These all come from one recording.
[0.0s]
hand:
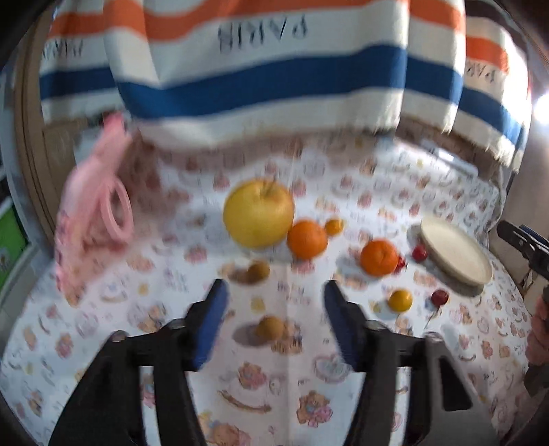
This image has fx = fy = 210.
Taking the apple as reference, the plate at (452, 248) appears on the right side in the photo.
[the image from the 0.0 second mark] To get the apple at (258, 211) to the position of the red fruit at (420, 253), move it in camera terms 244 mm right, 57 mm down and 42 mm forward.
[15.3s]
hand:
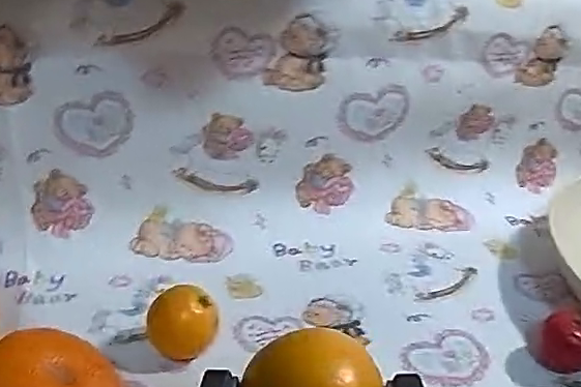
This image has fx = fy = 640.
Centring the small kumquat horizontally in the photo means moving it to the right.
